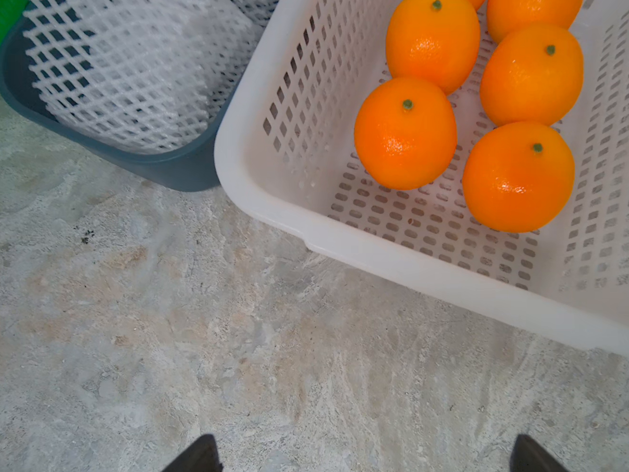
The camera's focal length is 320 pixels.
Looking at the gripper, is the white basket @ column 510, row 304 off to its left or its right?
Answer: right
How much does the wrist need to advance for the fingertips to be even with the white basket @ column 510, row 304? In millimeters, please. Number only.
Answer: 67
